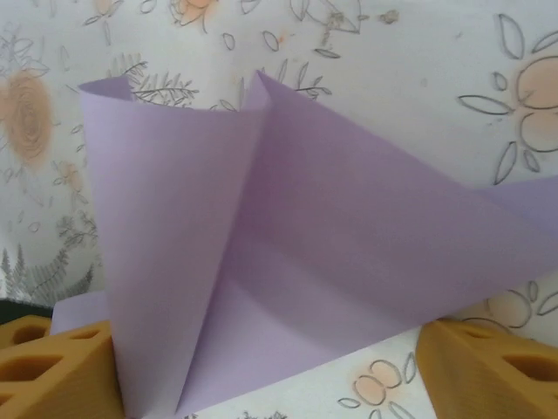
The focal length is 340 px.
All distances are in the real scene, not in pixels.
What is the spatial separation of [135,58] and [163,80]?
0.057 feet

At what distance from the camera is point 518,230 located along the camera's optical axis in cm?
7.7

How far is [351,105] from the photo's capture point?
0.307ft

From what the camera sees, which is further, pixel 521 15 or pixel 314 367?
pixel 314 367

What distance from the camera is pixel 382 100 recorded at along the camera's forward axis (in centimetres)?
9.0

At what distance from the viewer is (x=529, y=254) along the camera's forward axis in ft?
0.254

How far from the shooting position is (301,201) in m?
0.098

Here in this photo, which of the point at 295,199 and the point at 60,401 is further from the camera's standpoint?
the point at 295,199

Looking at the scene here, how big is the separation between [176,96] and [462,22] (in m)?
0.091

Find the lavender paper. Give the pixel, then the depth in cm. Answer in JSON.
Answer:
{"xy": [288, 244], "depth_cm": 10.2}

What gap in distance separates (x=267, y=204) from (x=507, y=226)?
61mm

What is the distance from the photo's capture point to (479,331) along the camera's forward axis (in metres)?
0.081

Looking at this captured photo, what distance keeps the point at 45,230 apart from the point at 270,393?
144 millimetres

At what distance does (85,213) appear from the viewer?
0.160 meters

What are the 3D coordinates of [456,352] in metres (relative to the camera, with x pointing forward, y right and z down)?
(0.078, 0.040, 0.033)

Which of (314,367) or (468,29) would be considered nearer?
(468,29)

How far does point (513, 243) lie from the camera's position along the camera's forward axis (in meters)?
0.078

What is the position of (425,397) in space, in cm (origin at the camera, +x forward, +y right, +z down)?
(9.5, 4.1, 5.3)
